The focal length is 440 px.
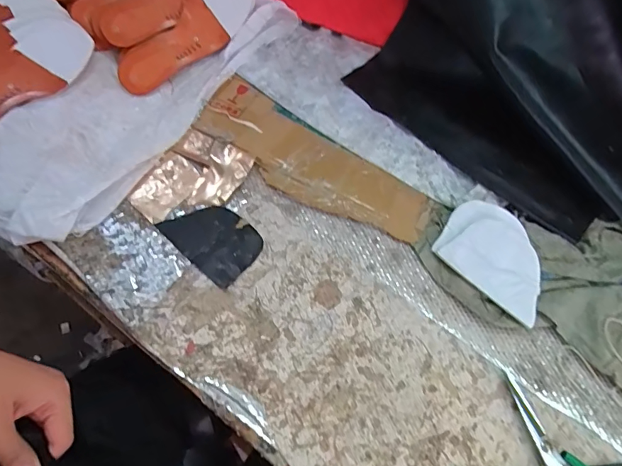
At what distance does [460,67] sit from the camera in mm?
590

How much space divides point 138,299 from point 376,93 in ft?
1.37

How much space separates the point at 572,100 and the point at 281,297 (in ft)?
1.44

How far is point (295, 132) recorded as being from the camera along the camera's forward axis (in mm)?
586

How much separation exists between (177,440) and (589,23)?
0.69 m

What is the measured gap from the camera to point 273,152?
0.57 m

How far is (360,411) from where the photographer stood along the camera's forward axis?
43.7 cm

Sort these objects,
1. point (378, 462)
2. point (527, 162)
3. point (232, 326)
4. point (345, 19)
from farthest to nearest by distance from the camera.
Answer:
point (345, 19) > point (527, 162) > point (232, 326) > point (378, 462)

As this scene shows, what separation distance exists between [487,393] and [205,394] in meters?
0.29

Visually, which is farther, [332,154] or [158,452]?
[332,154]

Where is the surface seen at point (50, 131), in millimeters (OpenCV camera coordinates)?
(-323, -126, 523)

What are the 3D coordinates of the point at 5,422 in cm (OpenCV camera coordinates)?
(-22.1, 13.7, 30.5)

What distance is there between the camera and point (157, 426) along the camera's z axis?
465mm

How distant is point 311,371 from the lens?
1.475 feet

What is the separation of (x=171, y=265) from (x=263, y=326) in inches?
4.86

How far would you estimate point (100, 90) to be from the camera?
0.57 meters

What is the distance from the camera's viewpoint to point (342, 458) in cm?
41.4

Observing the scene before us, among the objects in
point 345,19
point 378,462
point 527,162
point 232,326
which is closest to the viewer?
point 378,462

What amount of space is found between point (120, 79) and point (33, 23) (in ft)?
0.45

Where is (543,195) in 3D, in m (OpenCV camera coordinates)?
(0.288, -0.047, 0.556)

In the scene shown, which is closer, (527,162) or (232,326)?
(232,326)

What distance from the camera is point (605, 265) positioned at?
1.727 ft

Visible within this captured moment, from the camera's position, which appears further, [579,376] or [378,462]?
[579,376]
